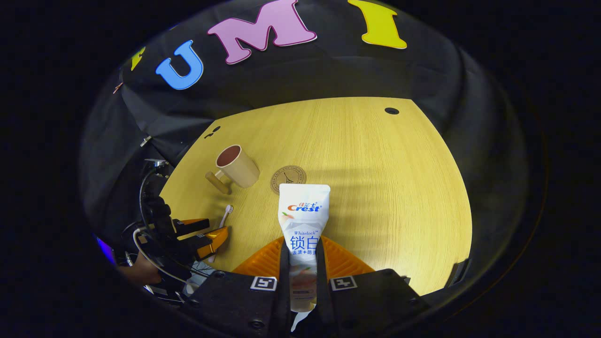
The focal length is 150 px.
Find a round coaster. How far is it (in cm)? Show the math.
Position in the image: (291, 174)
Endpoints: (271, 185), (303, 170)
Span in pixels = sqrt((303 - 271)^2 + (185 - 170)^2) = 35 px
Real span: about 8.8 cm
Distance from the camera = focal length * real span / span in pixels = 150 * 8.8 / 35 = 37.7 cm
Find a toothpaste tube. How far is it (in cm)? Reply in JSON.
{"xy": [303, 209], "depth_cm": 13.5}
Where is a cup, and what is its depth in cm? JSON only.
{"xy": [235, 163], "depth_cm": 31.1}
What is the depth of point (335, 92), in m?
0.535
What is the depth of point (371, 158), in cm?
32.3
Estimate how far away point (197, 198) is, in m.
0.410
